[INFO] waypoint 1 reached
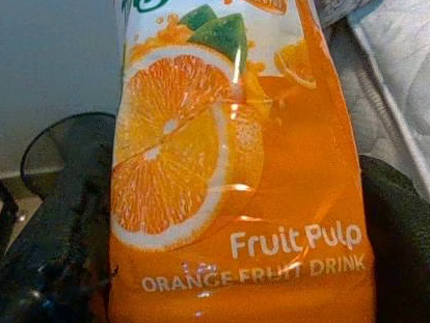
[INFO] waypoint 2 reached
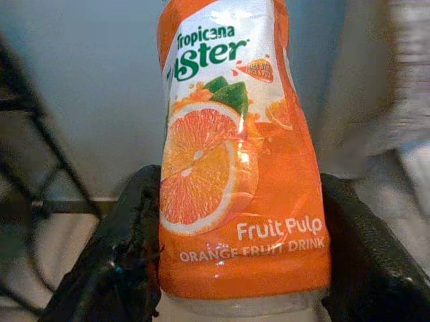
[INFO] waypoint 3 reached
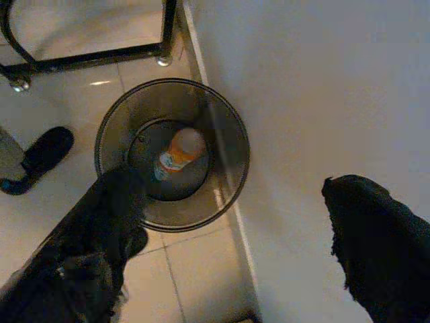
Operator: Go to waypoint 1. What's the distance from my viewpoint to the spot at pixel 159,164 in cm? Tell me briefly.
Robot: Roughly 6.7 cm from the viewpoint.
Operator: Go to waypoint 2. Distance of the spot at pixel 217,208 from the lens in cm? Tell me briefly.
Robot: It's 6.3 cm away.
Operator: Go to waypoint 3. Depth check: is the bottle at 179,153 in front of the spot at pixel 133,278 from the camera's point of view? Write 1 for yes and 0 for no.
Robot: 1
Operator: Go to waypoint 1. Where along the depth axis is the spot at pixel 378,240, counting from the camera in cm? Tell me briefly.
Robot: It's 7.1 cm away.
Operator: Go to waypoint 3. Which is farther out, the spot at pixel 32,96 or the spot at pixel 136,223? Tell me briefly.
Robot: The spot at pixel 32,96 sits farther back.
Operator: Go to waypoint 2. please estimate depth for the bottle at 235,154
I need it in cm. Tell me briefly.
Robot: 6.8 cm from the camera.
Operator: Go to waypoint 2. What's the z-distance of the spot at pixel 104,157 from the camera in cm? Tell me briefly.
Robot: 84.3 cm from the camera.
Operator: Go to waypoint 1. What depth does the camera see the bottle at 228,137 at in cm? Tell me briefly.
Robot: I'd estimate 6.6 cm.
